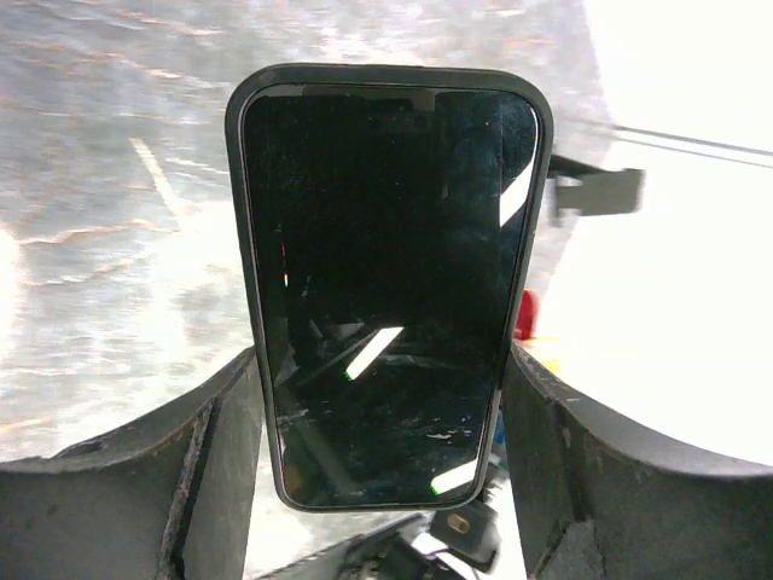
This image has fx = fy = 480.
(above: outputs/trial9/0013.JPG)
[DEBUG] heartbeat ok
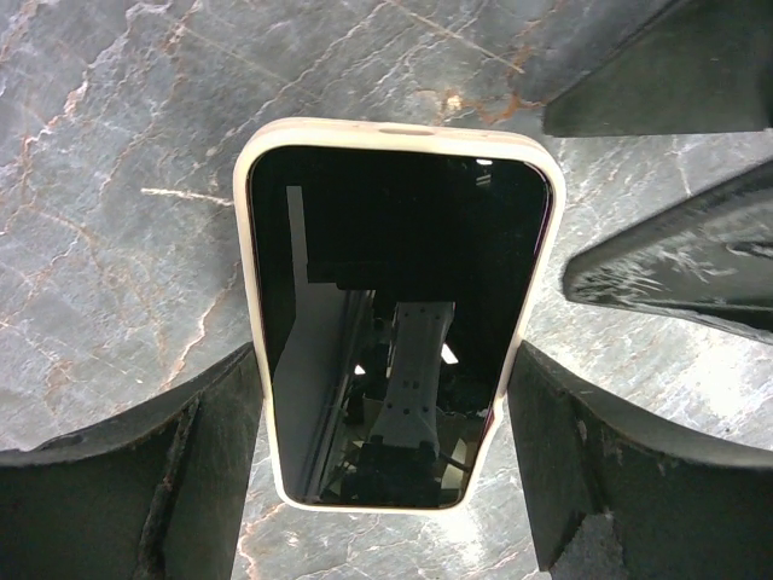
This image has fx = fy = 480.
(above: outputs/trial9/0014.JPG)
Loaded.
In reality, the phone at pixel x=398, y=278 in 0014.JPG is 7.4 centimetres wide.
